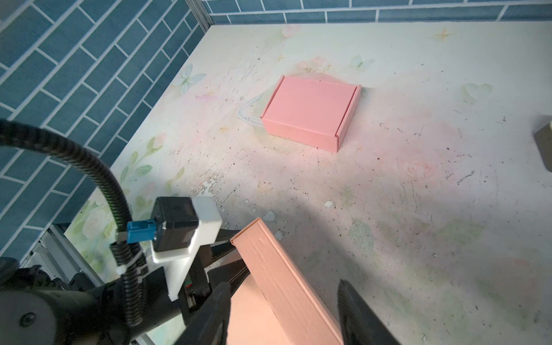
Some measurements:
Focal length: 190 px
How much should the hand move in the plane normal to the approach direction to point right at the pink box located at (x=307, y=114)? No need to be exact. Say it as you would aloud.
right by five centimetres, up by three centimetres

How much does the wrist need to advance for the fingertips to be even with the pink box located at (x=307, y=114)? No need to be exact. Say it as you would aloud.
twenty-nine centimetres

